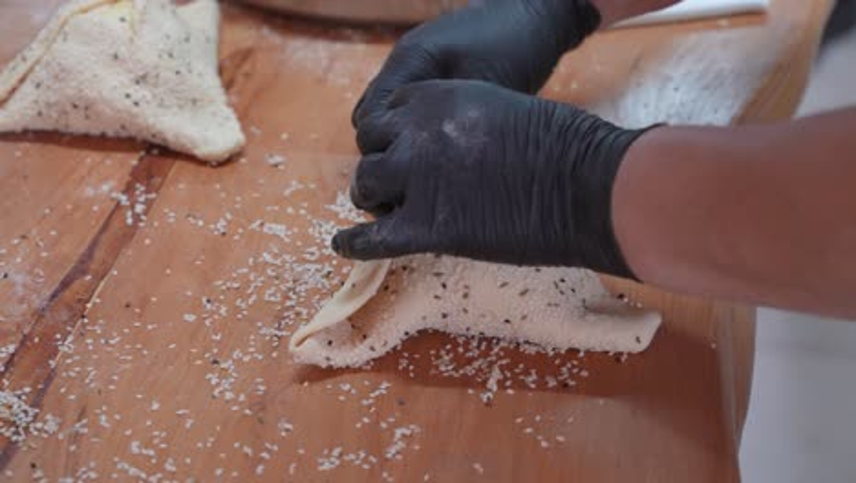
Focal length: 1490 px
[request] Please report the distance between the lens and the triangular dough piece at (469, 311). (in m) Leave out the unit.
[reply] 0.764
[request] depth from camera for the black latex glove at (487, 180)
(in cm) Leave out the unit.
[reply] 74.0
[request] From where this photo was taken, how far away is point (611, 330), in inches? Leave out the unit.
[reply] 29.8
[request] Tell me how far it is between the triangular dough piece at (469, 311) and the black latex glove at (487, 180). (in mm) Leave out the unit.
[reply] 71
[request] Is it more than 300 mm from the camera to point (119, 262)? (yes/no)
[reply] Yes.
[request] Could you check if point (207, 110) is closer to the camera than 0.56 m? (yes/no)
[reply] No.
